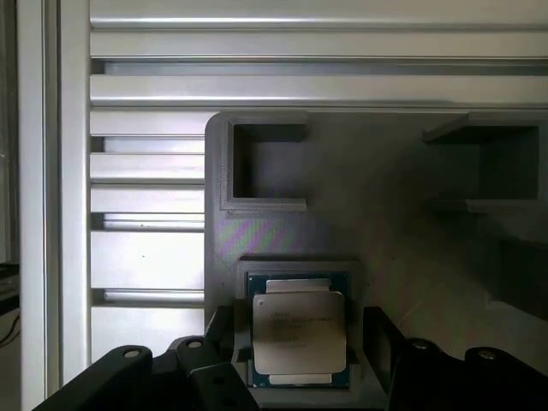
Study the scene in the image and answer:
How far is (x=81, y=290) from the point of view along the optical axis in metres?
0.175

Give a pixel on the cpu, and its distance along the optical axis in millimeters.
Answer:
[299, 332], 151 millimeters

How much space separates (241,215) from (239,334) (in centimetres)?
5.8

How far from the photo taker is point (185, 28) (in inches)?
6.79

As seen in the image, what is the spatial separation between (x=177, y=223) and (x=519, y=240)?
0.552ft

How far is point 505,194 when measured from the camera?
0.144 metres

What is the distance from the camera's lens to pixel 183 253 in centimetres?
17.3

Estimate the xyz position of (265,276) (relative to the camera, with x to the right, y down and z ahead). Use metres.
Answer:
(-0.004, 0.031, 0.155)

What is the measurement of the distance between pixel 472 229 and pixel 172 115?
6.29 inches

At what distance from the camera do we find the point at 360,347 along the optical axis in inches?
6.40

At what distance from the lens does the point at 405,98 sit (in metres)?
0.168

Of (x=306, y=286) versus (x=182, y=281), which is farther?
(x=182, y=281)

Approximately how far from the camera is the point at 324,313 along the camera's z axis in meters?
0.151

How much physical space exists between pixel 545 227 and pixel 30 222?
259mm

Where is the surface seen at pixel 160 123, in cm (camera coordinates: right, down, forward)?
(-5.8, -4.4, 17.2)

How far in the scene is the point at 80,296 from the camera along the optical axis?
176 mm
